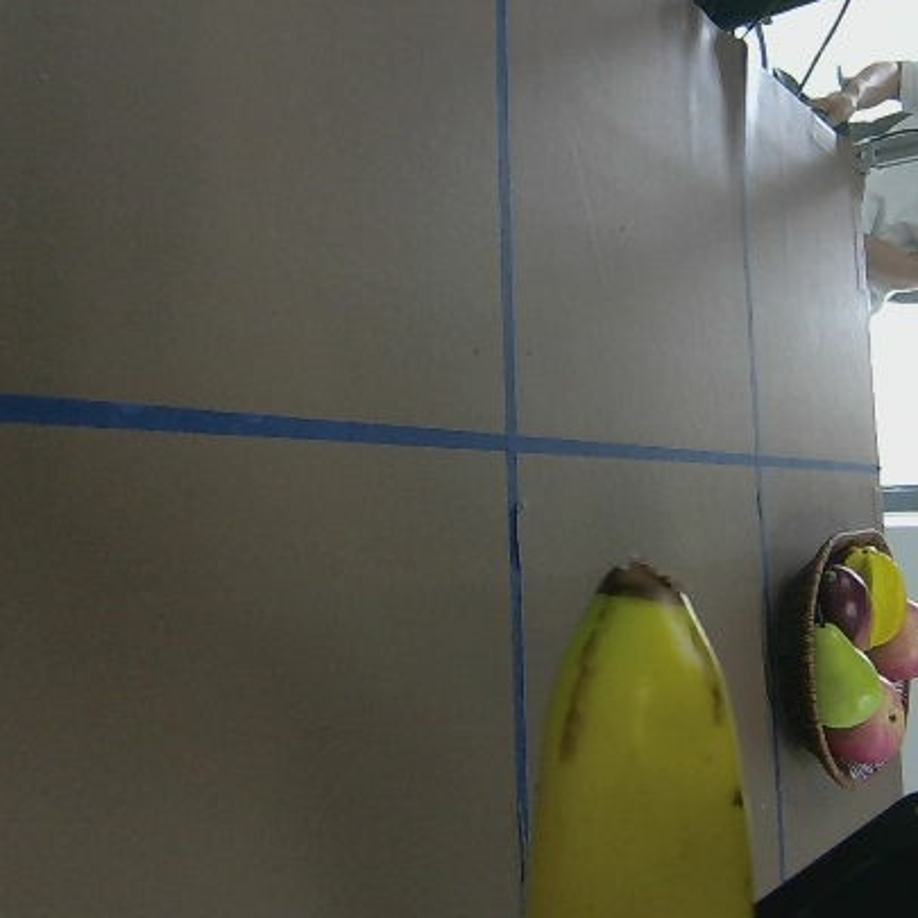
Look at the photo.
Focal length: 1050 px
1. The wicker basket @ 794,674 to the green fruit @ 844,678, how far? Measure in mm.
52 mm
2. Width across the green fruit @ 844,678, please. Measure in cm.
5.6 cm
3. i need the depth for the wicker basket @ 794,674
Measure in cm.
93.8 cm
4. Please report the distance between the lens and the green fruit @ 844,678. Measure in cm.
89.7 cm
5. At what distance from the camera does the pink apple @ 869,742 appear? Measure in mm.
940 mm
